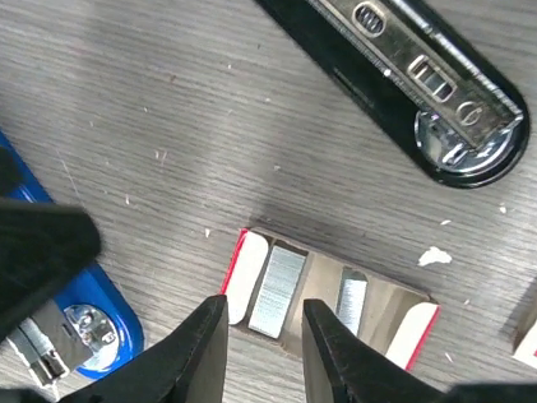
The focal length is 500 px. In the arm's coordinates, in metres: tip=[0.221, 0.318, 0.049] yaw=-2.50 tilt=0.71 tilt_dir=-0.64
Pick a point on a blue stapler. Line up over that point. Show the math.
Blue stapler: at (87, 332)
Going straight down, the gripper lands at: (291, 276)
Gap right in the image ≈ -0.081 m
Gap up in the image ≈ -0.025 m
Image right, in the arm's axes = (cos(yaw), sin(yaw)) = (cos(-2.50), sin(-2.50)) = (-0.801, -0.598)
Image up, in the arm's axes = (-sin(yaw), cos(yaw)) = (0.598, -0.801)
Move = gap right * image right + gap up * image up = -0.081 * (-0.801, -0.598) + (-0.025) * (0.598, -0.801) = (0.050, 0.068) m
Target = tip + move = (0.221, 0.318) + (0.050, 0.068) = (0.271, 0.386) m
Distance to move = sqrt(0.050^2 + 0.068^2) = 0.084 m
Lined up to begin with (within 0.02 m)? 0.084 >= 0.02, so no
